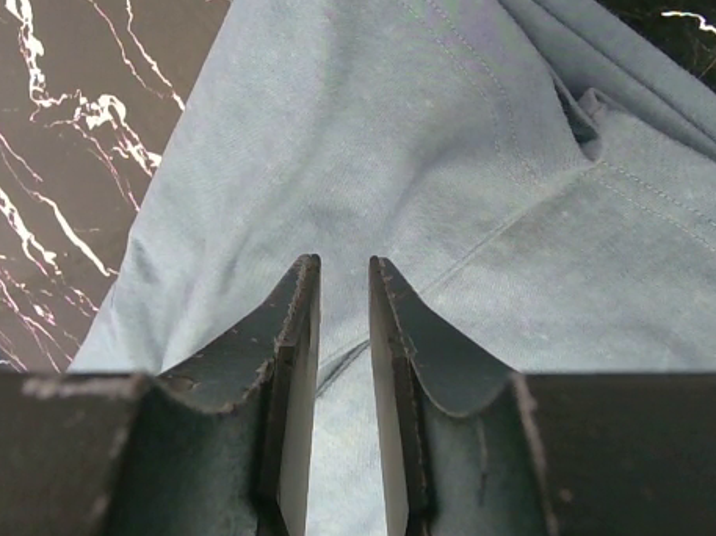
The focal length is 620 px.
Query: What's the lateral misalignment of the cloth at [414, 97] relative to the jaws?
Result: Right: 22 mm
Query: How far past the fingertips, in the pointing direction, is the cloth at [414, 97]?
Result: 63 mm
